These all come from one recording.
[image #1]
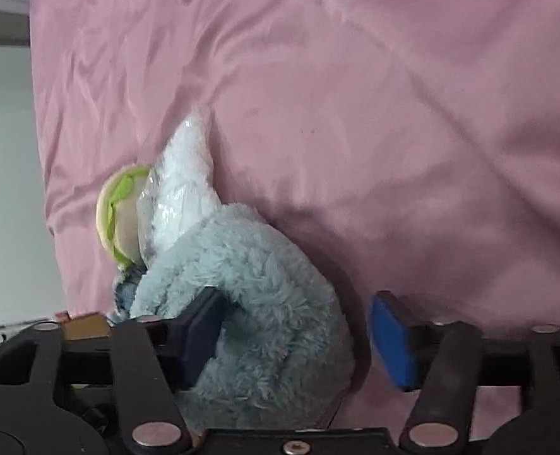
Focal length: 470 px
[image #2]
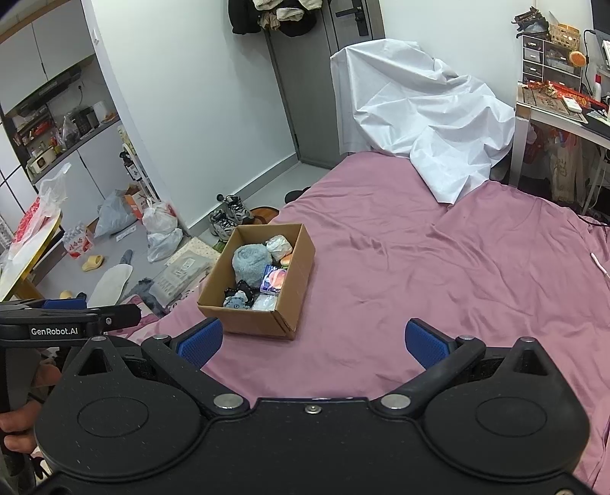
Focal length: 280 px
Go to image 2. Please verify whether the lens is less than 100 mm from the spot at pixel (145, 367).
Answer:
yes
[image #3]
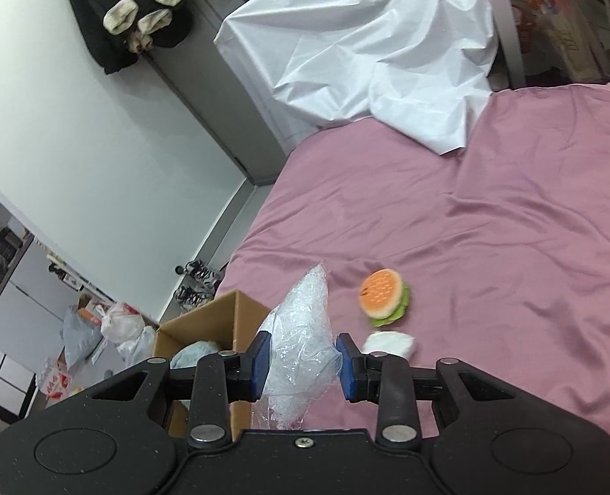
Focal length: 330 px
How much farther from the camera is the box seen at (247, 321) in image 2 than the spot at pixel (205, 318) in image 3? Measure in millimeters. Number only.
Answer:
65
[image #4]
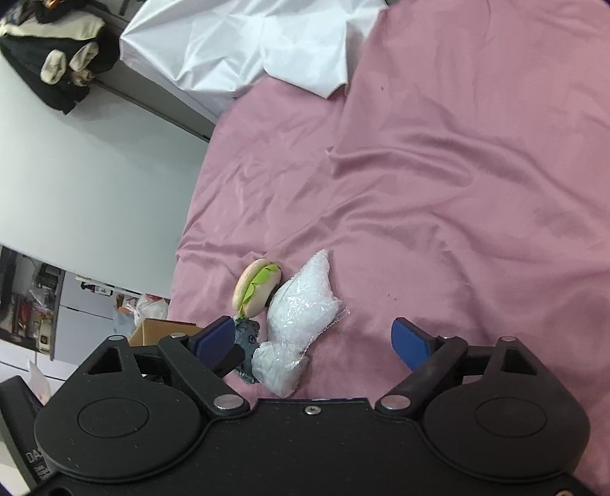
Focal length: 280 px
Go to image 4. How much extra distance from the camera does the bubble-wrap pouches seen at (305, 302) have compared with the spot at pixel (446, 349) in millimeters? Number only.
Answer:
125
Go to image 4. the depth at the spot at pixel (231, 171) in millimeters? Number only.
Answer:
418
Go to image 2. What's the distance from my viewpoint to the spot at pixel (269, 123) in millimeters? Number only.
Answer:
1638
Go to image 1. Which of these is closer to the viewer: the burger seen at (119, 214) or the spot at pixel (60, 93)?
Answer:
burger seen at (119, 214)
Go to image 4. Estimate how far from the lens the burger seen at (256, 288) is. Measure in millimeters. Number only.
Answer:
232
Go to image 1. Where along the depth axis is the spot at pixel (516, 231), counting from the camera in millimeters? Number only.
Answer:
118
